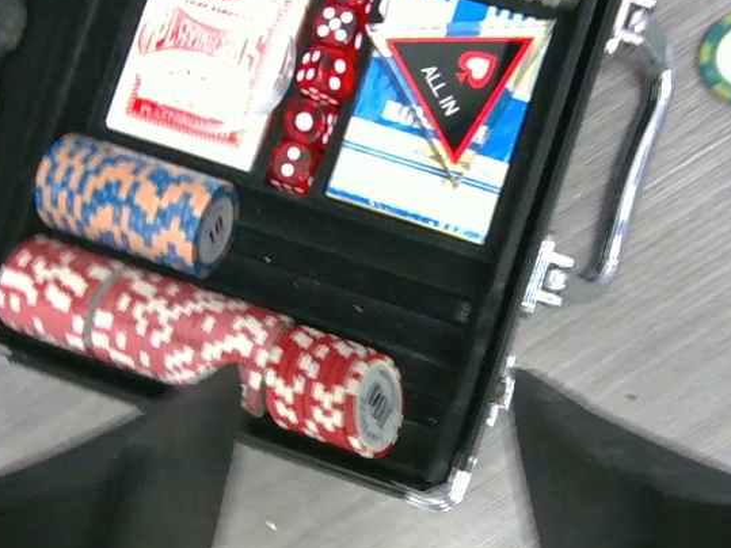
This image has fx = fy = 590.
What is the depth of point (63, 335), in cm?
22.1
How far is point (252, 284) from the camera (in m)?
0.247
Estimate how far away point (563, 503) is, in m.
0.118
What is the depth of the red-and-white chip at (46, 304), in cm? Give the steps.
Physical size ≈ 3.8 cm
Edges: (34, 338), (70, 246)
Size in pixels = sqrt((70 - 34)^2 + (338 - 246)^2) = 99 px
Distance = focal length * physical size / size in pixels = 590 * 3.8 / 99 = 22.6 cm
